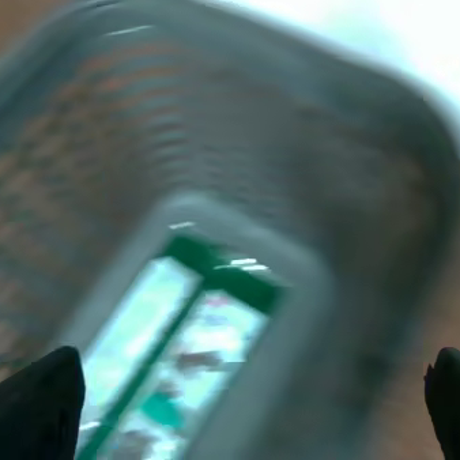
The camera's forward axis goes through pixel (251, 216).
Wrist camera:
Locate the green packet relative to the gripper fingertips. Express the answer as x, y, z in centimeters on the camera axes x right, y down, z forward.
[-8.0, 10.2, 34.2]
